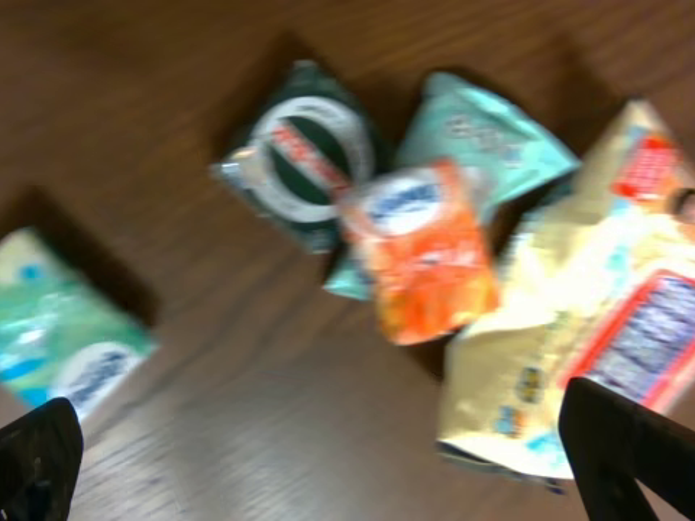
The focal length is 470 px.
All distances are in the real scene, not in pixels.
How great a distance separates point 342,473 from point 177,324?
0.432 ft

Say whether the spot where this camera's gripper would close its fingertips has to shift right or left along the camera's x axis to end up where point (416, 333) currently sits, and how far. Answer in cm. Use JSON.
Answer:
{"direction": "right", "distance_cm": 3.9}

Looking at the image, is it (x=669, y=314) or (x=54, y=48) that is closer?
(x=54, y=48)

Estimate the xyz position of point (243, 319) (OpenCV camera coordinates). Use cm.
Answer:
(-5.3, 3.0, 23.6)

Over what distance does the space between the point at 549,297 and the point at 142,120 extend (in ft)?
0.741

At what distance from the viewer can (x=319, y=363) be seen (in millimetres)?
256

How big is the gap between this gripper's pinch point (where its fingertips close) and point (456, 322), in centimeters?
13.1

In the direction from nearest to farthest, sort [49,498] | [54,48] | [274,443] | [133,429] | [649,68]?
[49,498] < [54,48] < [133,429] < [274,443] < [649,68]

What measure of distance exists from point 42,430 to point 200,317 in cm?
15.1

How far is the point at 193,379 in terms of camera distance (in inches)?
9.15

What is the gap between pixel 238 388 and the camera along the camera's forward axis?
0.242m

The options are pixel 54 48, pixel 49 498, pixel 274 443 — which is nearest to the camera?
pixel 49 498

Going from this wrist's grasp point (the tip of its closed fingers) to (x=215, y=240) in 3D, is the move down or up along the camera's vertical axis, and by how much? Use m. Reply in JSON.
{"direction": "up", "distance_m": 0.044}

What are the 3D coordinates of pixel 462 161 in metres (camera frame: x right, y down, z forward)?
(0.057, -0.050, 0.241)

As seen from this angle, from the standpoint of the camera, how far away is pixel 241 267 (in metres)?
0.231

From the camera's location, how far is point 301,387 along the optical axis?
254 millimetres

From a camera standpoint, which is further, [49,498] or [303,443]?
[303,443]

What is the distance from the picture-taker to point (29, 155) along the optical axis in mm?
190

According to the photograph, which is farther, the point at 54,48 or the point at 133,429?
the point at 133,429

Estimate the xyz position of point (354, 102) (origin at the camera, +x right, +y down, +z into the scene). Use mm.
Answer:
(3, -80, 237)

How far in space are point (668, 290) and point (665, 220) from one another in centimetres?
3.8

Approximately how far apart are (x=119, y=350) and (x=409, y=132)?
0.175m

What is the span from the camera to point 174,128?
209 millimetres

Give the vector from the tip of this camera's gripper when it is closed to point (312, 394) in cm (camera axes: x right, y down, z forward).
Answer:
(-1.2, 3.9, 16.3)

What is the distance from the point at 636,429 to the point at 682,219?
8.26 inches

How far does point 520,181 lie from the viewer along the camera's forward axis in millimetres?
249

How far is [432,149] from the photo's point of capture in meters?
0.243
